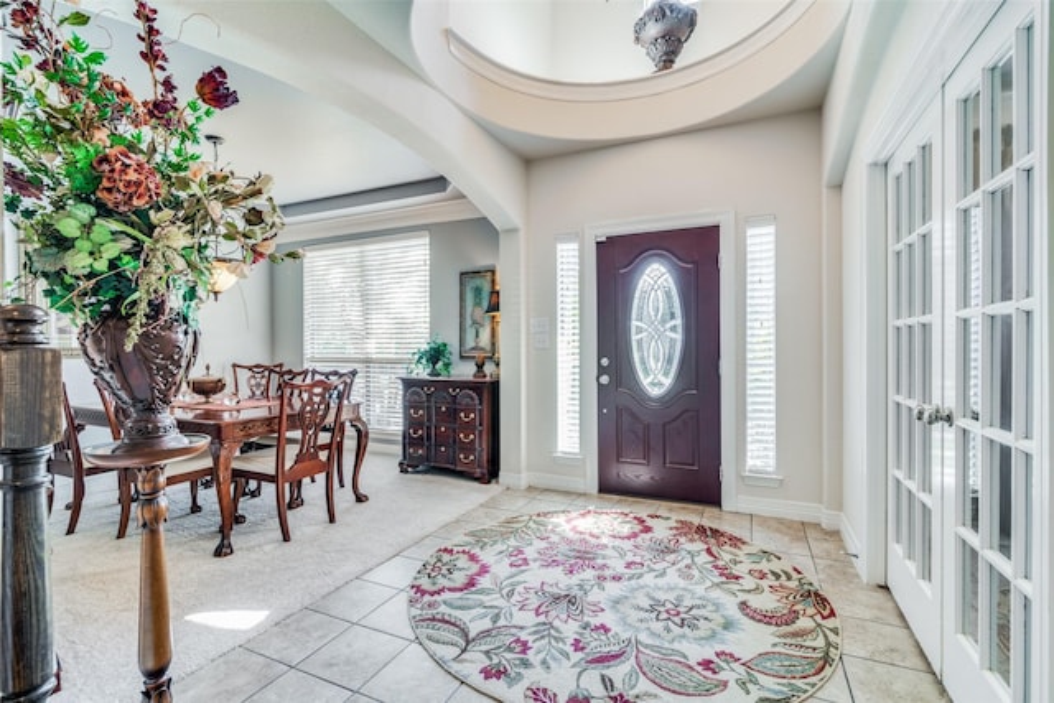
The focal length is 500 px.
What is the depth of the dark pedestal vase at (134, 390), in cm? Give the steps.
Opposite edges: (121, 316), (121, 455)
Actual size ≈ 30.1 cm
Apparent size = 455 - 316 = 139 px
Distance from the camera = focal length · actual size / apparent size = 500 · 30.1 / 139 = 108.3 cm
